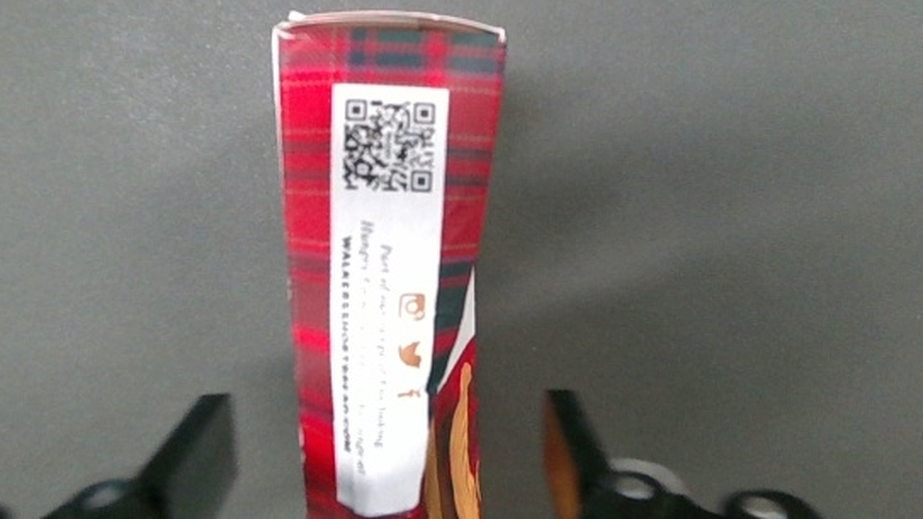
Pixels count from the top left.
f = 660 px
* **Hand cam up/down from the gripper's centerline for the red cookie box at column 393, row 290:** up
* **the red cookie box at column 393, row 290 z-depth:** 10.7 centimetres
